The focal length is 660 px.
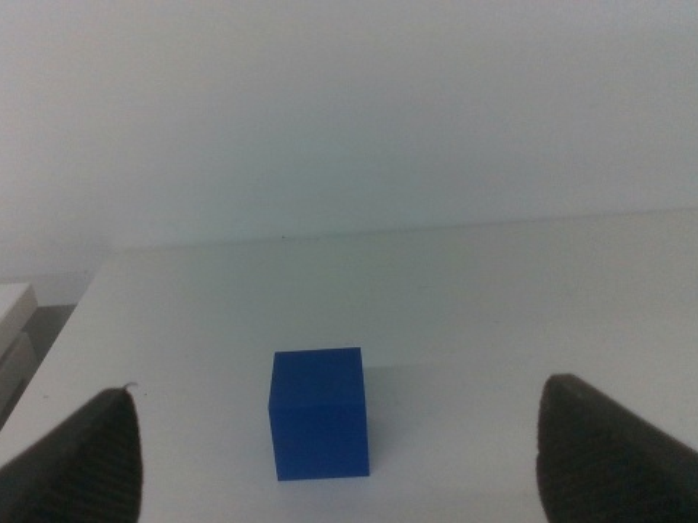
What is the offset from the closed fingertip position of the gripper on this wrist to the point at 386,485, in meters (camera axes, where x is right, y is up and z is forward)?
(0.021, -0.088, 0.232)

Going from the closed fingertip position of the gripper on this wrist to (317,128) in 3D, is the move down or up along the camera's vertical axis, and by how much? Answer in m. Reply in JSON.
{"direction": "up", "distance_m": 0.150}

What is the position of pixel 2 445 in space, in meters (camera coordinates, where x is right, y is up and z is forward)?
(-0.211, -0.112, 0.394)

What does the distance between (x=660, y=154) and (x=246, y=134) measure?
0.377 meters

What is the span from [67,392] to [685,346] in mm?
414

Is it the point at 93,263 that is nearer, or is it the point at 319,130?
the point at 319,130

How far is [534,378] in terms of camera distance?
0.427m

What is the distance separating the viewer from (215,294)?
54.8cm

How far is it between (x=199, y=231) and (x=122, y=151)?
0.332 feet

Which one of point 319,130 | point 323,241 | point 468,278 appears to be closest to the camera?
point 468,278

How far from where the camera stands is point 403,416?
0.401 meters

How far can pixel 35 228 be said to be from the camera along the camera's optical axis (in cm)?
61.7

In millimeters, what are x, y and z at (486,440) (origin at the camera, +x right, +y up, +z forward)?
(78, -102, 379)

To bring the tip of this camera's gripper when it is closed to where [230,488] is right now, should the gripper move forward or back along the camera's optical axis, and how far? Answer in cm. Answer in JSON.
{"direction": "forward", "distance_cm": 23.6}

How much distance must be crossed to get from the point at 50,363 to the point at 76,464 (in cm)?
42.1

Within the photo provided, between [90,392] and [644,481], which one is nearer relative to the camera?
[644,481]

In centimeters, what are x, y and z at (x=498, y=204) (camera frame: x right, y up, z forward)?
(14.0, 5.4, 63.1)

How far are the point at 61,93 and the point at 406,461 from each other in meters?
0.425

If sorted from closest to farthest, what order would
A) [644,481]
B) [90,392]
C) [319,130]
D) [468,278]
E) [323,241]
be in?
[644,481]
[90,392]
[468,278]
[319,130]
[323,241]

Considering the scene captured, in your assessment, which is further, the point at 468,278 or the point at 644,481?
the point at 468,278

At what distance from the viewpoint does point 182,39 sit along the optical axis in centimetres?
54.6

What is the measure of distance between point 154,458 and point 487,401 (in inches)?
7.94

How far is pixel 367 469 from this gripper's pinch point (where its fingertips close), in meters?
0.250

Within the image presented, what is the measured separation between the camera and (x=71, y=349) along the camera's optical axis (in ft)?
1.592

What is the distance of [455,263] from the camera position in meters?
0.572

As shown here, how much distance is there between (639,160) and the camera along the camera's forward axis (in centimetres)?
62.0

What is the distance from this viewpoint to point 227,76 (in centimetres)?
56.2
